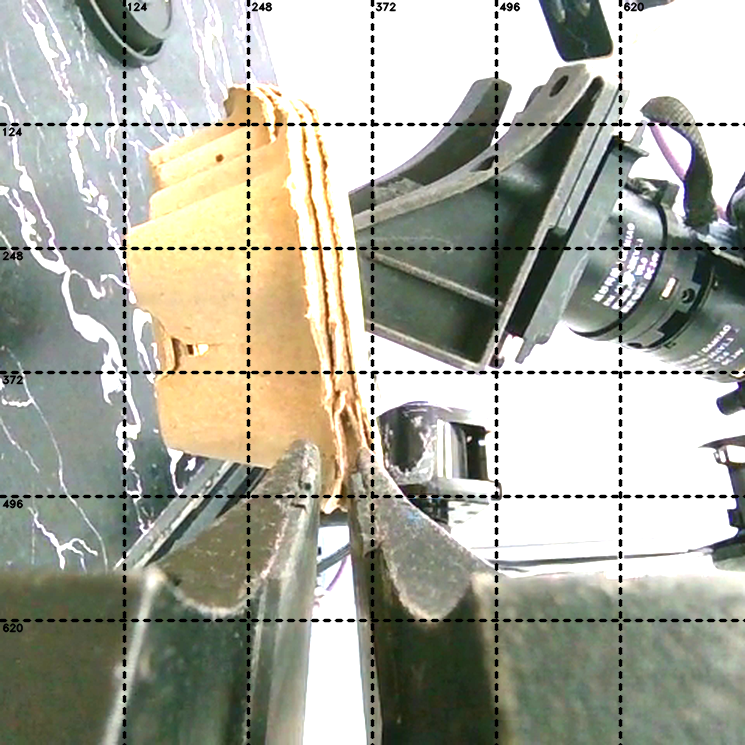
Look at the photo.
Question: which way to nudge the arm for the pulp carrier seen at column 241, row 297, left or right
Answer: left

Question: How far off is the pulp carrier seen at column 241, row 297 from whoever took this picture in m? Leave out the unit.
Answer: 0.153

